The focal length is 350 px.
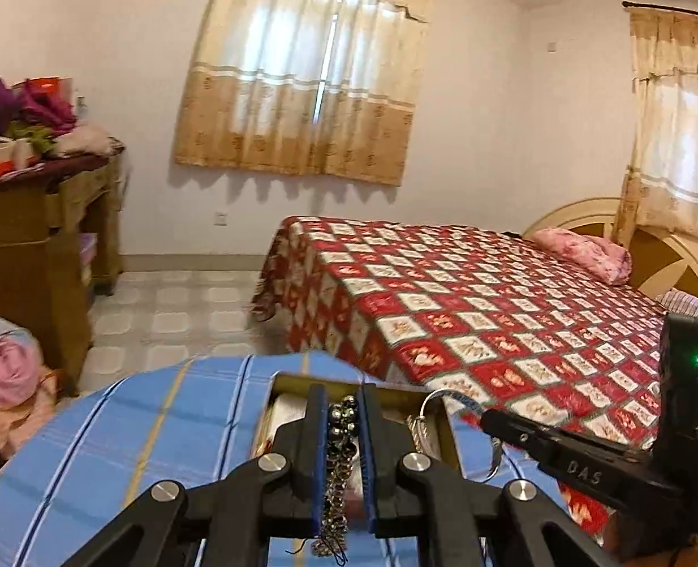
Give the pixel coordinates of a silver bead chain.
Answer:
(336,481)

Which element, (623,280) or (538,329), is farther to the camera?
(623,280)

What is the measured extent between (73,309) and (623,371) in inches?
68.21

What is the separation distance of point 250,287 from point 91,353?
103.5cm

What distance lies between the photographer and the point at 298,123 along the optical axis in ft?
6.369

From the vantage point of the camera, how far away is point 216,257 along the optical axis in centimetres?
214.5

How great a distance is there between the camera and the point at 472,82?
7.453ft

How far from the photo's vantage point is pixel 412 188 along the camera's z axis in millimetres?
2475

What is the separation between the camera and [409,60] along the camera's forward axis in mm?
2007

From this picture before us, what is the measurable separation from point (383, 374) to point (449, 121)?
2304mm

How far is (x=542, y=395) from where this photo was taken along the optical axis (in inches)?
19.27

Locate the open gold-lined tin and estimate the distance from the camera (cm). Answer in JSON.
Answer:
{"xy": [288, 382], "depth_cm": 38.0}

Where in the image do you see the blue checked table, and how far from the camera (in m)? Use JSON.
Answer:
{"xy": [110, 452], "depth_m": 0.255}

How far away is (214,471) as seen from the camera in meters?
0.283

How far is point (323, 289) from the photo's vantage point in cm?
94.0

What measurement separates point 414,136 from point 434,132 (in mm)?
176

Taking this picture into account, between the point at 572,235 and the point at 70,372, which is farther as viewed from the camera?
the point at 572,235

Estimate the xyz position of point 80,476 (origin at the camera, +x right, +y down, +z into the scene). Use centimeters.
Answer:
(-25.2, 17.6, 21.5)

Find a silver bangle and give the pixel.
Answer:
(426, 404)

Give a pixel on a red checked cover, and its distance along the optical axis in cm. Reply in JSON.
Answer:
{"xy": [477, 311], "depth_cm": 77.9}

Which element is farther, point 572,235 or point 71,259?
point 572,235

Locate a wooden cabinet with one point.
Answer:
(8, 243)

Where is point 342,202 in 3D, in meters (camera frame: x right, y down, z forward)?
(-0.043, -0.556, 2.346)
